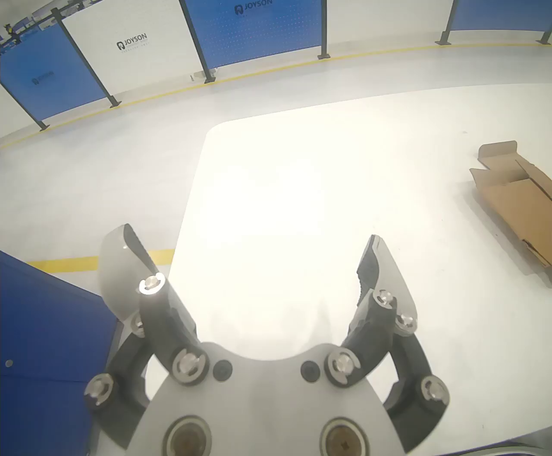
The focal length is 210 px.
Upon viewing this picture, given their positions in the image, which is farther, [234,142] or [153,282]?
[234,142]

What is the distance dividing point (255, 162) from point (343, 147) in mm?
169

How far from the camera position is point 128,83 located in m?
2.643

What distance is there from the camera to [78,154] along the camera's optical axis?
2195 millimetres

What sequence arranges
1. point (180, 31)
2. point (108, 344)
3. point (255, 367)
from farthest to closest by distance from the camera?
point (180, 31) > point (108, 344) > point (255, 367)

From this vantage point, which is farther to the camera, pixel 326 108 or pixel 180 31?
pixel 180 31

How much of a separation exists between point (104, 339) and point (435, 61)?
356.5cm

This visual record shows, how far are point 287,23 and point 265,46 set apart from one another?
0.338m

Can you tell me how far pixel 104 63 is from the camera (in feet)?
7.921

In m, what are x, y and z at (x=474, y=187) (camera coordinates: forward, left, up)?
(0.288, -0.306, 0.061)

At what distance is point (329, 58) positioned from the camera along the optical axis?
8.023 ft

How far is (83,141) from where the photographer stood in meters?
2.372

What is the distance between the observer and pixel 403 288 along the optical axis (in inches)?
3.49

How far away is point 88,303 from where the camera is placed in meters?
0.758

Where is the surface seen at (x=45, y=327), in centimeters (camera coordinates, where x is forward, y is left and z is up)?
(58.1, 68.9, -30.6)

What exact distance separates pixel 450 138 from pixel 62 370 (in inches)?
47.75

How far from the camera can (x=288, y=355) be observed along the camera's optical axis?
20.4 cm
